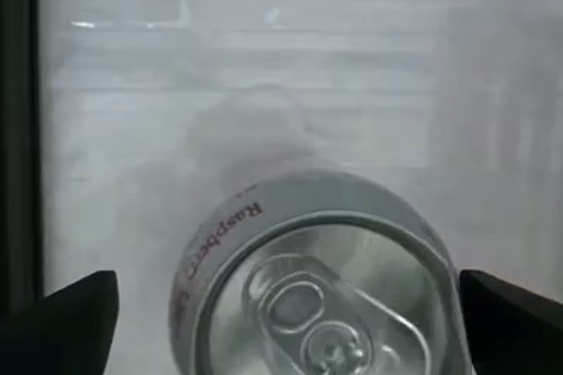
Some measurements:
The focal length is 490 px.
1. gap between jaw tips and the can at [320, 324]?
1.2 cm
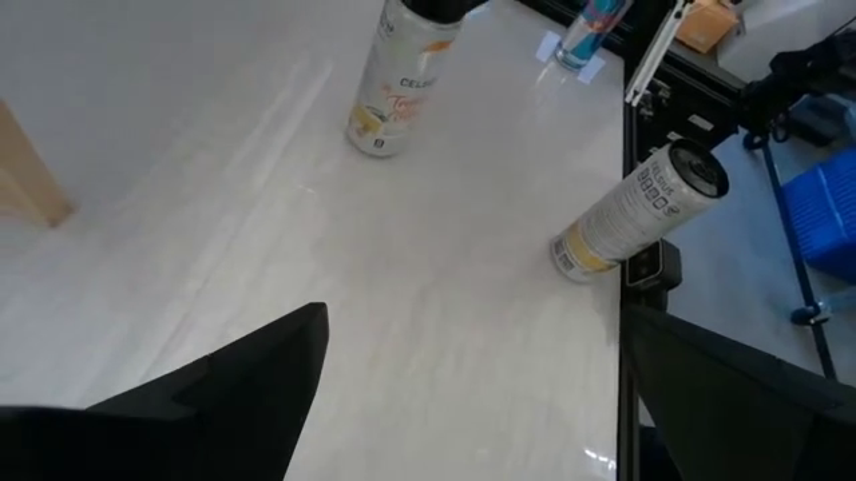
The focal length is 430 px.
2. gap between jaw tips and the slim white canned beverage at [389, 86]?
28.1 cm
